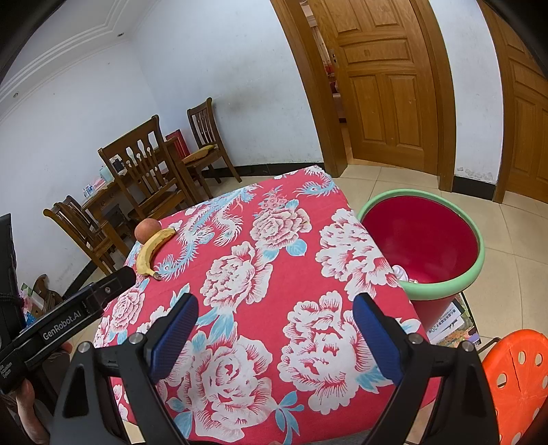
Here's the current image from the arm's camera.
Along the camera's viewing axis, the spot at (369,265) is 0.255 m out.
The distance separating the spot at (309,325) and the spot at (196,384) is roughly 0.156 m.
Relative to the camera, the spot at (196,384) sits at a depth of 0.194 m.
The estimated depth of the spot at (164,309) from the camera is 0.305 m.
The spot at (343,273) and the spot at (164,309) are 0.288 m apart.
